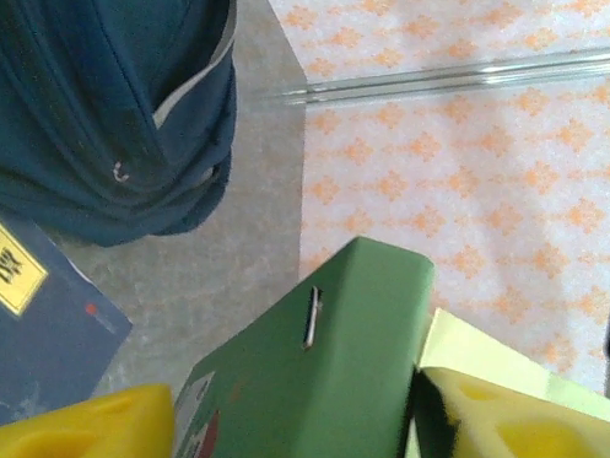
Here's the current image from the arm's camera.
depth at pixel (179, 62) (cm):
29.1
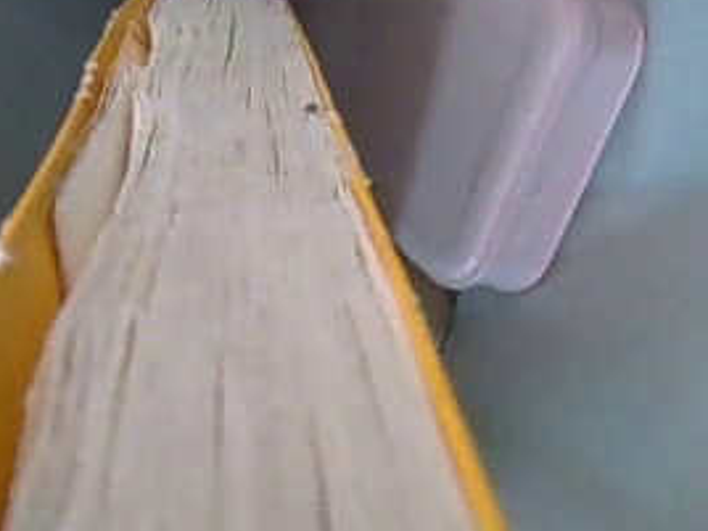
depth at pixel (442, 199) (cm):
26.7
